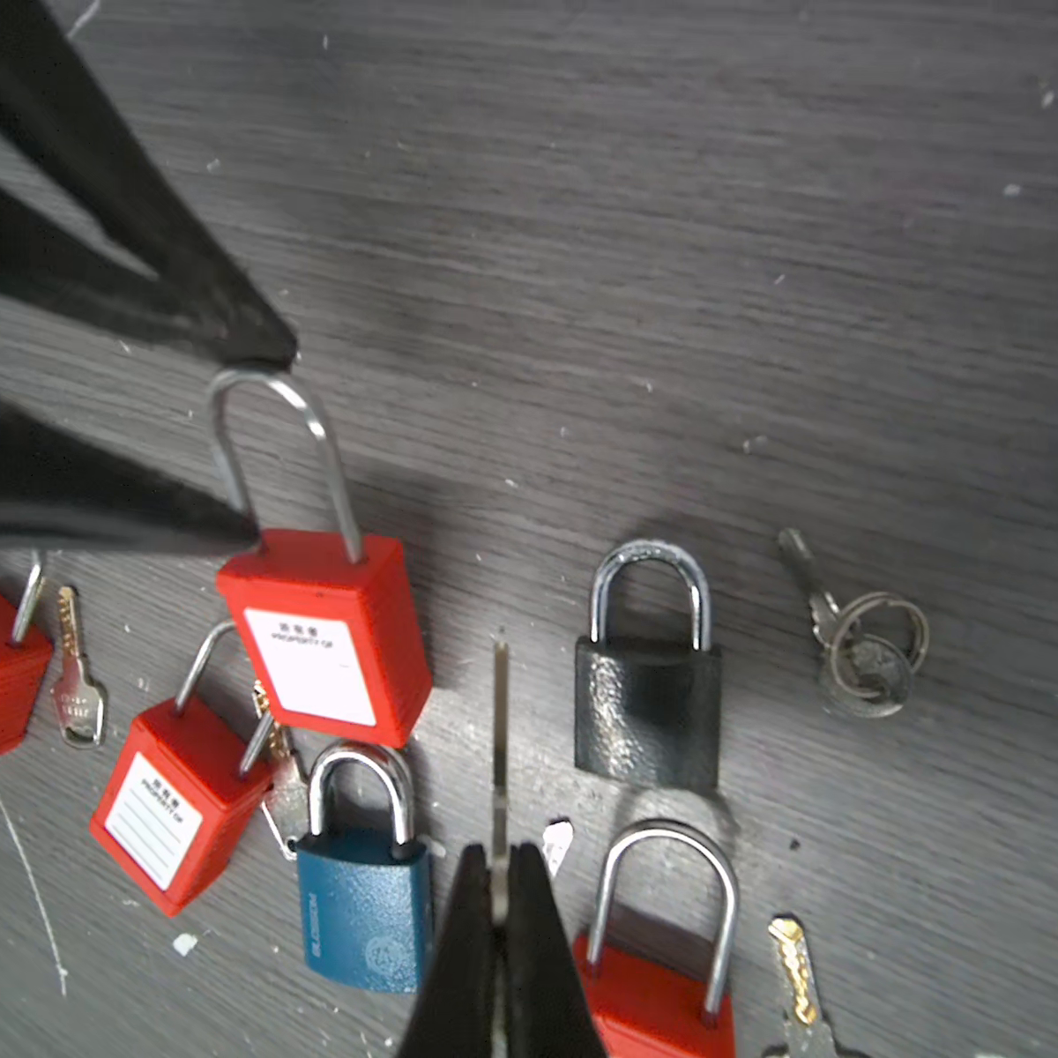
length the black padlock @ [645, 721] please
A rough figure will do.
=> ~50 millimeters
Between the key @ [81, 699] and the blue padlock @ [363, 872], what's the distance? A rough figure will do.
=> ~120 millimeters
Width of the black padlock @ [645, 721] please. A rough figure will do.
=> ~31 millimeters
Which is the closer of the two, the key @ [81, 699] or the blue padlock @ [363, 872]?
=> The blue padlock
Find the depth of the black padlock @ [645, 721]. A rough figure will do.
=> ~128 millimeters
